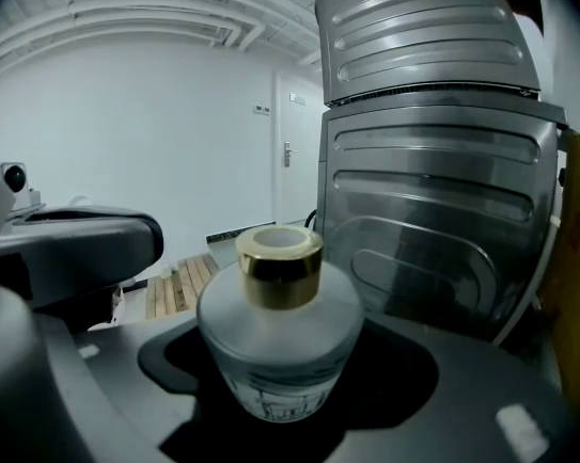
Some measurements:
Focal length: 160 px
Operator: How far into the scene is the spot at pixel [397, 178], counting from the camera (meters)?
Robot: That's 0.27 m.
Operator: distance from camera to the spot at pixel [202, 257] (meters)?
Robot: That's 1.55 m.
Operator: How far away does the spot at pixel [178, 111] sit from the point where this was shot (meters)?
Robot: Estimated at 1.07 m.
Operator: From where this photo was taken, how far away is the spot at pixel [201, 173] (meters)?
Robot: 1.39 m.
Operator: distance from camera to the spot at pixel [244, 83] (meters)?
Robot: 1.32 m.
